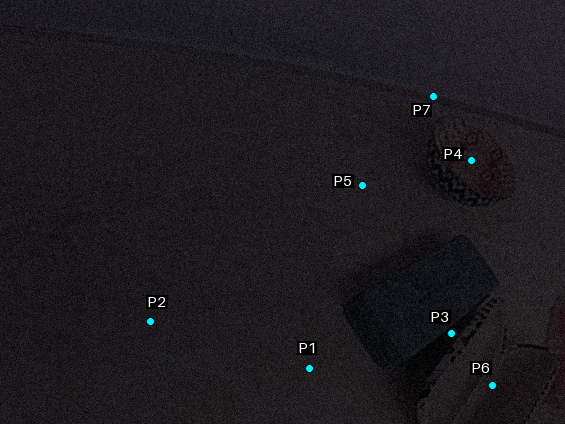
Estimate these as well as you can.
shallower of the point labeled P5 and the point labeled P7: The point labeled P5
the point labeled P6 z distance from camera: 41.8 cm
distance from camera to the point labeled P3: 45.3 cm
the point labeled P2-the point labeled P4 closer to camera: The point labeled P2
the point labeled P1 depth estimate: 37.9 cm
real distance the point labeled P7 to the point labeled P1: 48.4 cm
